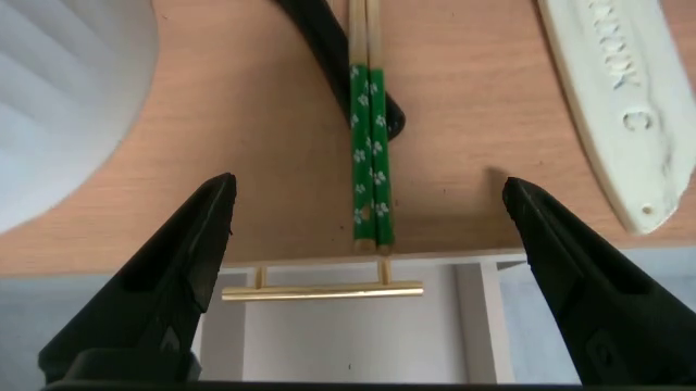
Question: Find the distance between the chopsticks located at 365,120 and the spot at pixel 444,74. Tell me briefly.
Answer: Looks like 4.8 cm.

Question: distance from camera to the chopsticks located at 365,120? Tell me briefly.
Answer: 14.5 cm or so.

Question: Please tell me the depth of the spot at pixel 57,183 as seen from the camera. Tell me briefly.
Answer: Approximately 15.6 cm.

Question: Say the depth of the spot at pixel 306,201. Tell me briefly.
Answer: 15.3 cm, roughly.

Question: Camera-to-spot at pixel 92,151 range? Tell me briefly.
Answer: Estimated at 15.9 cm.

